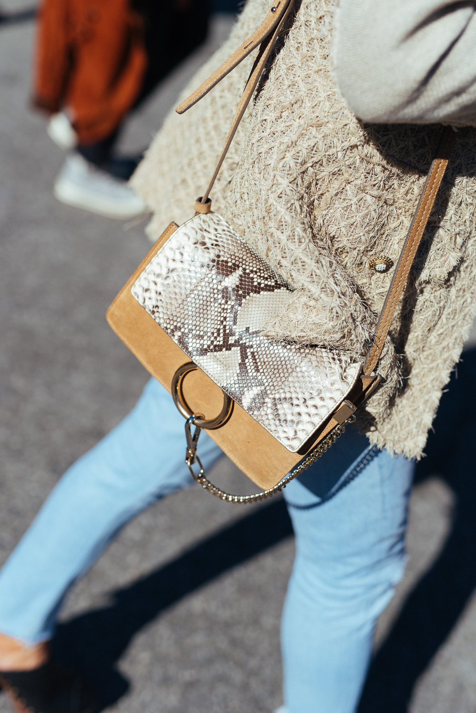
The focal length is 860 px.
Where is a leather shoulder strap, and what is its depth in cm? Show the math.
Location: (411, 246)
Endpoints: (365, 374), (451, 128)
Span in the image = √((451 − 365)² + (374 − 128)²) = 261 px
Actual span ≈ 21.7 cm
Depth = focal length × actual span / span in the image = 860 × 21.7 / 261 = 71.5 cm
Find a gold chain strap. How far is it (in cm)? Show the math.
Location: (272, 490)
Endpoints: (193, 478), (355, 419)
Span in the image = √((355 − 193)² + (478 − 419)²) = 172 px
Actual span ≈ 15.7 cm
Depth = focal length × actual span / span in the image = 860 × 15.7 / 172 = 78.5 cm
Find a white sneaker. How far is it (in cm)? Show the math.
Location: (95, 190)
Endpoints: (59, 173), (144, 212)
Span in the image = √((144 − 59)² + (212 − 173)²) = 94 px
Actual span ≈ 22.4 cm
Depth = focal length × actual span / span in the image = 860 × 22.4 / 94 = 204.9 cm
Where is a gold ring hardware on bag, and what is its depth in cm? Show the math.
Location: (186, 407)
Endpoints: (173, 376), (222, 425)
Span in the image = √((222 − 173)² + (425 − 376)²) = 69 px
Actual span ≈ 6.4 cm
Depth = focal length × actual span / span in the image = 860 × 6.4 / 69 = 79.8 cm
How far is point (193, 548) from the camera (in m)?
1.31
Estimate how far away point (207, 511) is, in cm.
136.5
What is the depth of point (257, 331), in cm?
74.3
